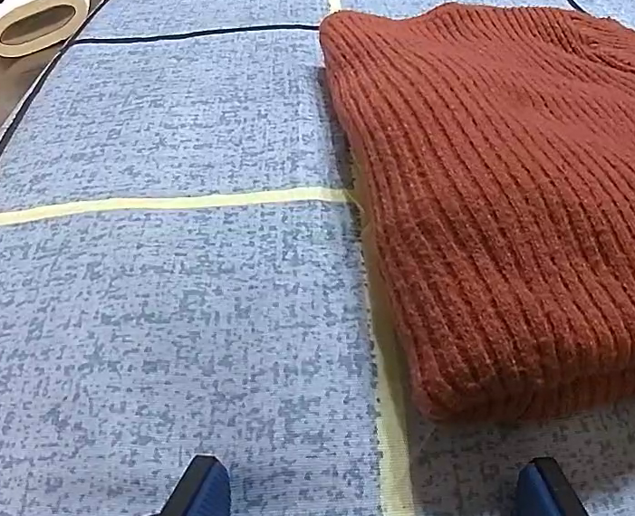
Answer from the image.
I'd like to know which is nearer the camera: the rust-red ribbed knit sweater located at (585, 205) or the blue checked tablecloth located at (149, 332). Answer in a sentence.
The rust-red ribbed knit sweater is nearer the lens.
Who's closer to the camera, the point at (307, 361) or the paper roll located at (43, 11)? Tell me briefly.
the point at (307, 361)
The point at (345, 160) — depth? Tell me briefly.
Somewhere near 8.0in.
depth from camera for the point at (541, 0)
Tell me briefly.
Close to 13.4in.
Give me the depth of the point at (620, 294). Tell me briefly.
Roughly 4.3in.
